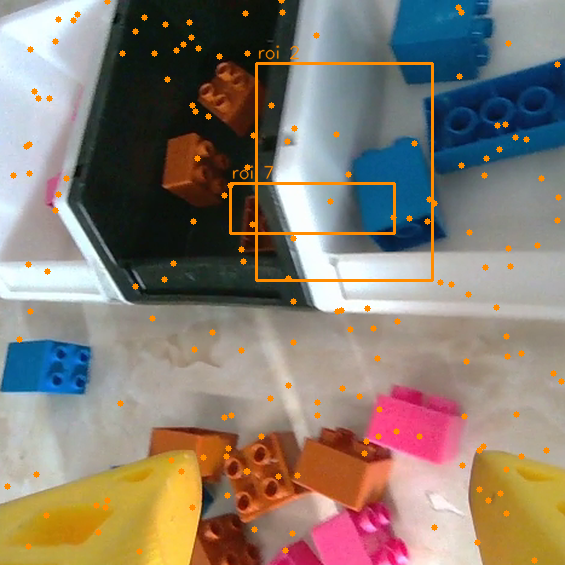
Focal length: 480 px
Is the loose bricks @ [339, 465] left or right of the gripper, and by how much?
right: 0.002 m
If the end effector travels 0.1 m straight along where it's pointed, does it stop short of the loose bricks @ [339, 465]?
no
